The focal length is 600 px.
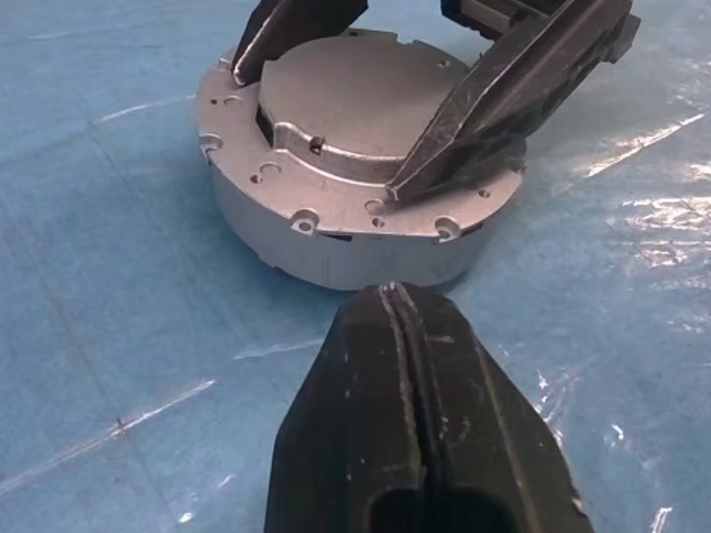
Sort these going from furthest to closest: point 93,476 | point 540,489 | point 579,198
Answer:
1. point 579,198
2. point 93,476
3. point 540,489

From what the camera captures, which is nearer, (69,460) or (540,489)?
(540,489)

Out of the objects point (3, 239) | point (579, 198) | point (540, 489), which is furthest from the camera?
point (579, 198)

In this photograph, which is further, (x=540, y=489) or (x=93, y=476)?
(x=93, y=476)

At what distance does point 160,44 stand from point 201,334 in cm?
14.2

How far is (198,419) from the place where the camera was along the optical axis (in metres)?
0.145

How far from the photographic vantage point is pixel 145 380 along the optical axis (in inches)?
5.83

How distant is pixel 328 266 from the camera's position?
150mm

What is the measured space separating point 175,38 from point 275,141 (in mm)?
126

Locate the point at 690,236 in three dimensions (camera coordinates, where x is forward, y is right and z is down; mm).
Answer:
(225, 123, -11)

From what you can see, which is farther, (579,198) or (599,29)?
(579,198)

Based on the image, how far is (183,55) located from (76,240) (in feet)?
0.345

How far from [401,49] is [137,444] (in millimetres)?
130

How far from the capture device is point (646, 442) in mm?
167

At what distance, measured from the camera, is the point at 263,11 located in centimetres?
16.5

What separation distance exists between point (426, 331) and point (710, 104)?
0.917 feet

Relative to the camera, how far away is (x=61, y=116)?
0.202 metres

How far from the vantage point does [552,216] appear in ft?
0.718

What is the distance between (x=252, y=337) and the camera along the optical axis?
6.36 inches

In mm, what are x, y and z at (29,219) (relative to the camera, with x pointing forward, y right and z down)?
(171, -97, -14)

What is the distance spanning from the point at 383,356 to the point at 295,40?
0.416 feet

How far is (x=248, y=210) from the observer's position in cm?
14.7

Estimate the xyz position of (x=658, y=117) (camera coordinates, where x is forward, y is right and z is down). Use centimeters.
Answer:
(27.4, 13.7, -6.7)
